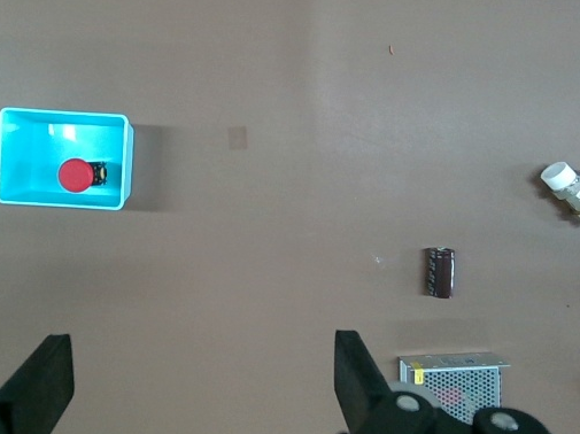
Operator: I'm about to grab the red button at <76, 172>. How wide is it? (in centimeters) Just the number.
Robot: 3.8
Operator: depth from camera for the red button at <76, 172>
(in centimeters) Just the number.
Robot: 49.3
